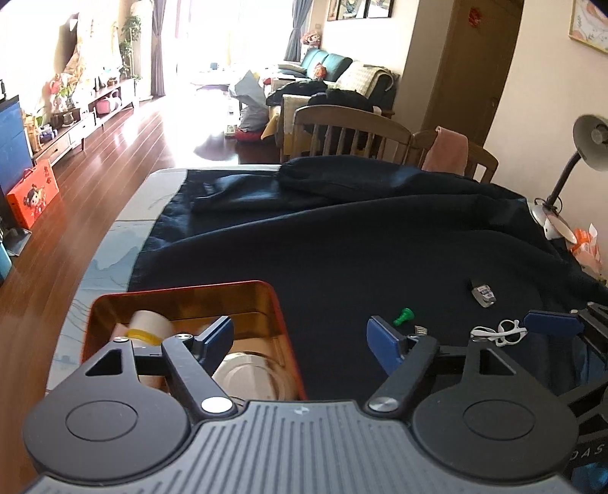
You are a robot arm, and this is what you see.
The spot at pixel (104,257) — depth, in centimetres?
approximately 33.9 centimetres
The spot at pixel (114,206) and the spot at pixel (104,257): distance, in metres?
approximately 1.638 metres
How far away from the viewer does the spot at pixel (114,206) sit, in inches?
approximately 63.6 inches
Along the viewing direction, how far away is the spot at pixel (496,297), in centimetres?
approximately 37.7 centimetres
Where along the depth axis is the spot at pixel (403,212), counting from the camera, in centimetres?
approximately 43.6 centimetres
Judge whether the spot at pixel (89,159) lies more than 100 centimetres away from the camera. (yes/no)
yes
